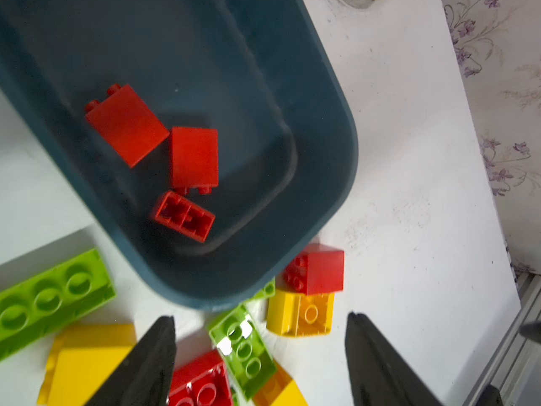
<question>Would someone who claims the green brick at pixel (43, 303) lies right of the image centre be mistaken?</question>
<answer>Yes.</answer>
<question>Rotate the picture 90 degrees anticlockwise: which edge, bottom or top, is the dark blue bin at pixel (164, 7) now closer to?</question>
<answer>Bottom.</answer>
